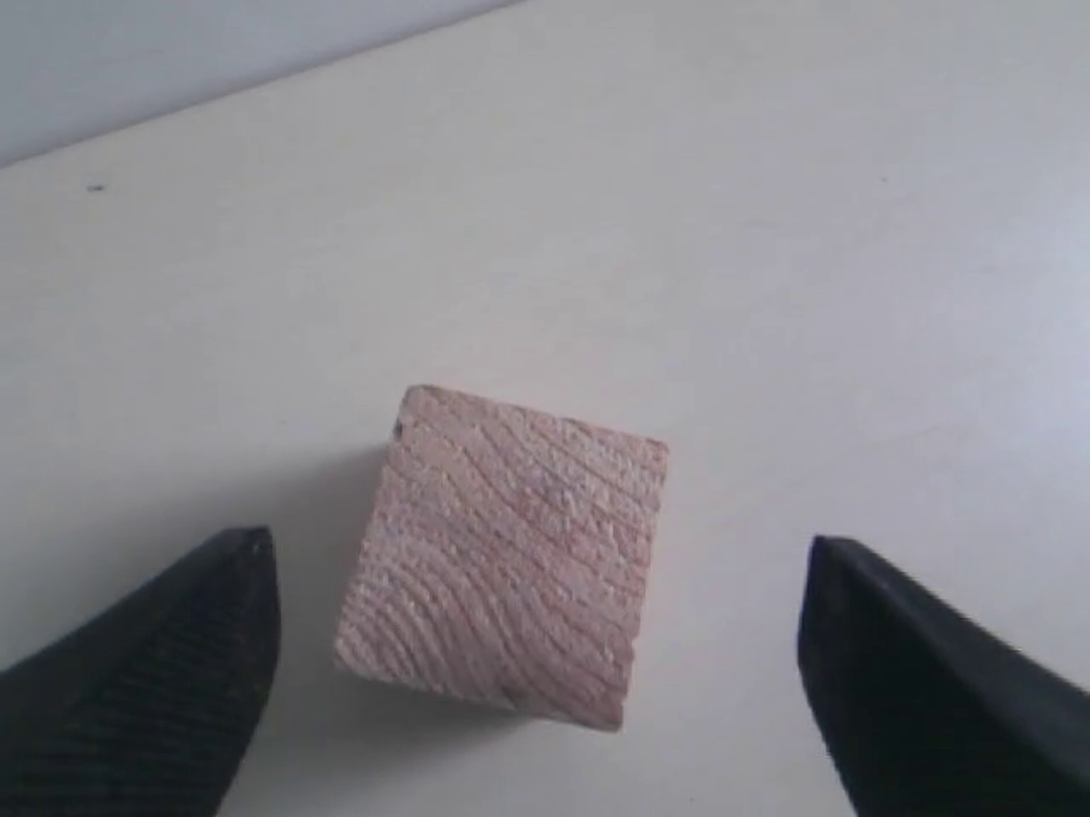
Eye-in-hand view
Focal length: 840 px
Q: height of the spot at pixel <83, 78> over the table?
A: About 0.9 in
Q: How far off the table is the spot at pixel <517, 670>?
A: About 2.0 in
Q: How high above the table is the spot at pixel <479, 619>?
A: About 2.0 in
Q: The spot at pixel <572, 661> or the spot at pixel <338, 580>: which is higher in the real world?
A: The spot at pixel <572, 661>
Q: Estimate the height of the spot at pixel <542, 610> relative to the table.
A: About 2.0 in
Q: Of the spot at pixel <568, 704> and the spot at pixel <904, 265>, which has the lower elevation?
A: The spot at pixel <904, 265>
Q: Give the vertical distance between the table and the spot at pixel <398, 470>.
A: About 2.0 in
